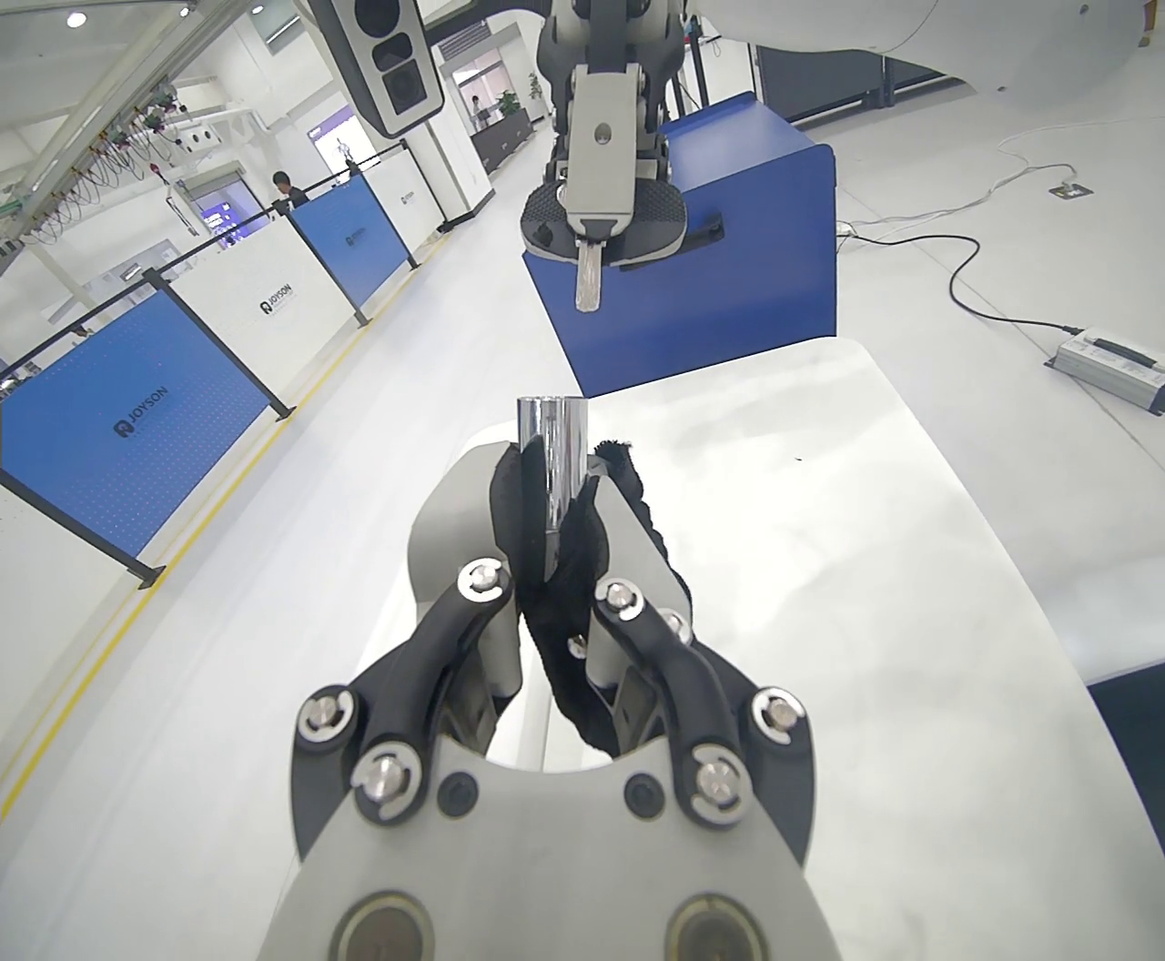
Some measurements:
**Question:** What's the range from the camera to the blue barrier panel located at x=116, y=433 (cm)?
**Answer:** 228.1 centimeters

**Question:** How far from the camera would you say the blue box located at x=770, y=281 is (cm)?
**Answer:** 58.8 centimeters

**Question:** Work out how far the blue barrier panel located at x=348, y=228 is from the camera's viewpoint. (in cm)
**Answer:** 416.2 centimeters

